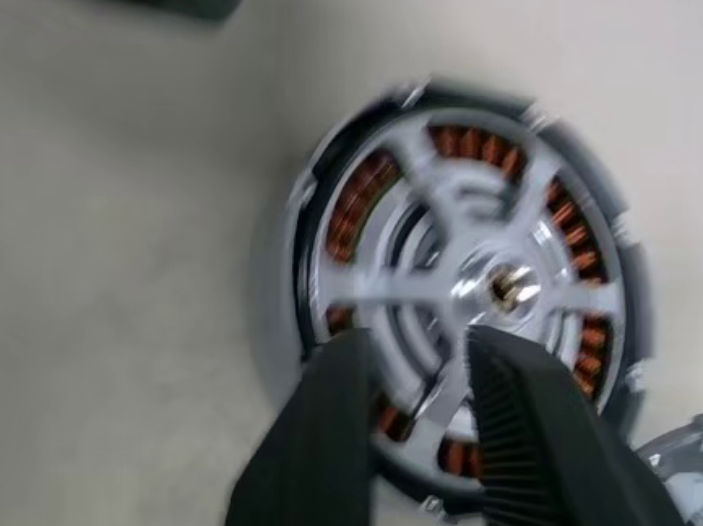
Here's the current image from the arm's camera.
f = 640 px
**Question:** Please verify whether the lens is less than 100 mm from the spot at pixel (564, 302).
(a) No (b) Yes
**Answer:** (a)

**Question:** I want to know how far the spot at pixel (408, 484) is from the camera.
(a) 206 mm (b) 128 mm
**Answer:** (b)

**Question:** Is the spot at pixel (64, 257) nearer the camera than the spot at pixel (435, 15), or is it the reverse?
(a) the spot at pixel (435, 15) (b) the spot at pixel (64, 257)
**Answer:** (b)

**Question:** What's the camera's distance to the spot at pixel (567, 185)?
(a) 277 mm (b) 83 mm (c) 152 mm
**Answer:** (c)

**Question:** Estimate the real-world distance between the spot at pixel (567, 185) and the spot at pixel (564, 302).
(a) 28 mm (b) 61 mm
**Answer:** (a)

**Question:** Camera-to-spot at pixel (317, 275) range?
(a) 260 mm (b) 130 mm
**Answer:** (b)

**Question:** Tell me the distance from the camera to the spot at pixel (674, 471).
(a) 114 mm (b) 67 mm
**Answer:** (a)

